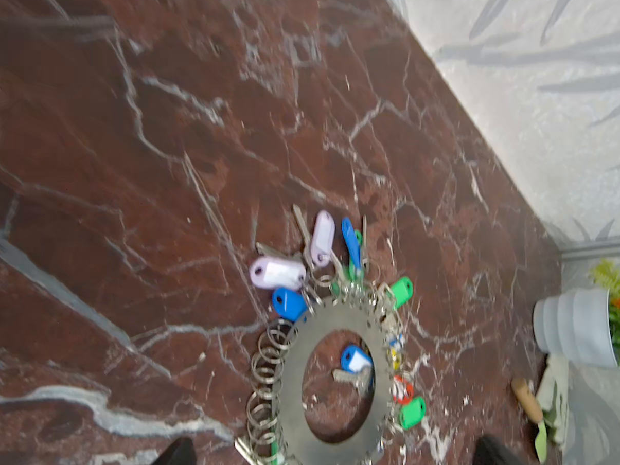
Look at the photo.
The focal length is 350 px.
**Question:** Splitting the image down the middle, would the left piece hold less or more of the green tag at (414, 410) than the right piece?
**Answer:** Less

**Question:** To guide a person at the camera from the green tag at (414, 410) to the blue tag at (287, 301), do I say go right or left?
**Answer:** Left

